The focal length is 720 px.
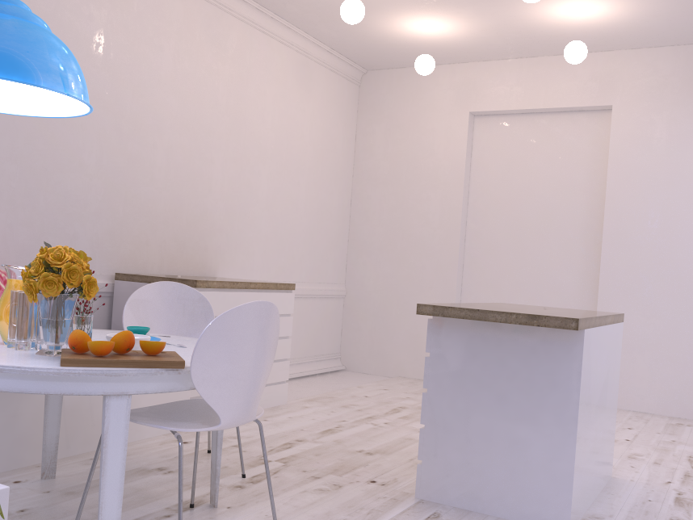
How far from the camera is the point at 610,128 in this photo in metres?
6.06

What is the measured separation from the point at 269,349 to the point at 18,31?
1.20 meters

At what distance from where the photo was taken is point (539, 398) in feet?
9.31

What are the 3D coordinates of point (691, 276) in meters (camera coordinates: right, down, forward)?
(2.69, 0.13, 5.58)

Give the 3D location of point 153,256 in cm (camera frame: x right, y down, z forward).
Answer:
(-128, -2, 475)

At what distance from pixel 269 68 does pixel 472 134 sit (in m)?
2.02

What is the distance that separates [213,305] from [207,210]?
3.85 feet

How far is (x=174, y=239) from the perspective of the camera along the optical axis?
16.2ft

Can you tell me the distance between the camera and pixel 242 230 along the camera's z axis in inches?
220

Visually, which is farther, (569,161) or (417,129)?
(417,129)

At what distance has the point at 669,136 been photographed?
571 centimetres

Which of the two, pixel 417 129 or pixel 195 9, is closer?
pixel 195 9

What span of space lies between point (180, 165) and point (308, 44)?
6.37ft

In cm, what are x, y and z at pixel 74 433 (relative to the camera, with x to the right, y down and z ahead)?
(-127, 81, 333)

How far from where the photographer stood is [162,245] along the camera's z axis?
4.82 meters

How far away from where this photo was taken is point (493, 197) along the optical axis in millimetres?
6516

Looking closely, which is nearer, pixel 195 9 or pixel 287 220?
pixel 195 9

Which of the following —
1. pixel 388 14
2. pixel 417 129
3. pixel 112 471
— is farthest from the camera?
pixel 417 129

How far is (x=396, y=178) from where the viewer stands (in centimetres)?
685

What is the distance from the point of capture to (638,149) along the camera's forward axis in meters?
5.81

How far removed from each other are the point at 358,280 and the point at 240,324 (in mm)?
4804

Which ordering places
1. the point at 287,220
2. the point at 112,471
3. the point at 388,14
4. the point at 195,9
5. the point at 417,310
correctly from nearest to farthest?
the point at 112,471, the point at 417,310, the point at 195,9, the point at 388,14, the point at 287,220

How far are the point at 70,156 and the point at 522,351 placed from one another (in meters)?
2.79
